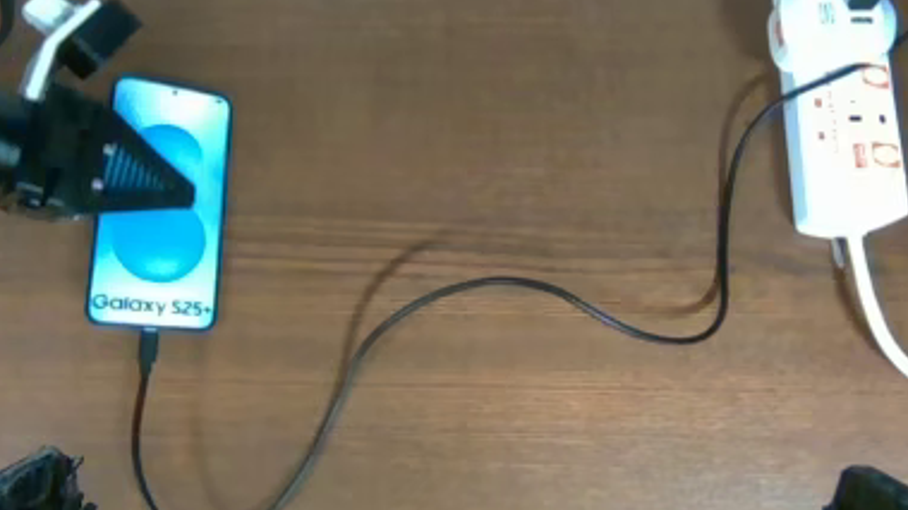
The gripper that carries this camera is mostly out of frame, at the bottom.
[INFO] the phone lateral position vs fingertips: left 192 millimetres
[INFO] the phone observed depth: 486 millimetres
